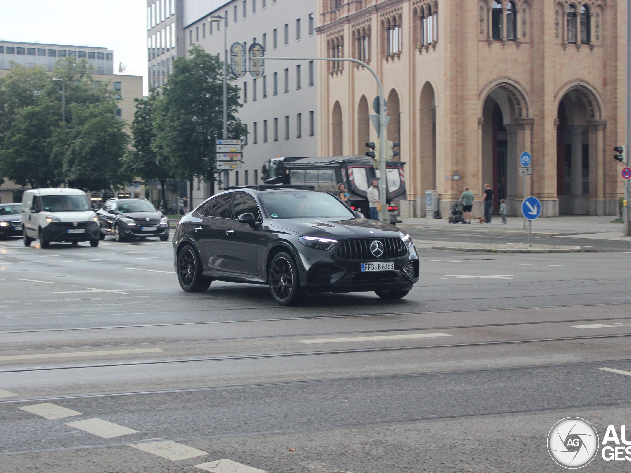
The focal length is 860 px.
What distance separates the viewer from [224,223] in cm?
1235

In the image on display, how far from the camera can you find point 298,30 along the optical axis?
226ft

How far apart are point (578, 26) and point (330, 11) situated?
18962 millimetres

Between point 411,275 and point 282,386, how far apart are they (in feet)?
16.3

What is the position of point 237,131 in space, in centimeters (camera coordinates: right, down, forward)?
(-618, -830, 6811)

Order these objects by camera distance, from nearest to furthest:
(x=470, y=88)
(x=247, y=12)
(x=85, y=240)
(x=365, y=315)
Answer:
(x=365, y=315), (x=85, y=240), (x=470, y=88), (x=247, y=12)

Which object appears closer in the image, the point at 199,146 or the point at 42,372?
the point at 42,372

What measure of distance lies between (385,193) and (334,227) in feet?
60.4

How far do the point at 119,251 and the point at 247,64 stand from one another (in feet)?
63.1

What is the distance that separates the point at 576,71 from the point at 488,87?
5.70m

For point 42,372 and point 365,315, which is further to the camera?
point 365,315

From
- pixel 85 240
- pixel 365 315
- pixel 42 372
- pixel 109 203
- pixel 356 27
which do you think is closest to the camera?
pixel 42 372

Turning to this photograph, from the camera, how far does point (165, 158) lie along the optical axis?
6733 cm

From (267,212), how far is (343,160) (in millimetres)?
31879

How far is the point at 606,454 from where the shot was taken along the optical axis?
14.8 feet

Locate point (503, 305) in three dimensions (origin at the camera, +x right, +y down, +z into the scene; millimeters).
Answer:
(2399, 886, 11007)

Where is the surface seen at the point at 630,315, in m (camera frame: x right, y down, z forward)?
(3.64, 0.91, 9.92)

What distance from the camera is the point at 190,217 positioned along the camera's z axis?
43.8ft

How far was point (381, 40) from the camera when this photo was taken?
53.8 m

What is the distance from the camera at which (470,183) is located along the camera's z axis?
4679cm

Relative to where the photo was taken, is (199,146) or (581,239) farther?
(199,146)

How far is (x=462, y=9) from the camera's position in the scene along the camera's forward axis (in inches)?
1824

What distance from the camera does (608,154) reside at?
162 ft
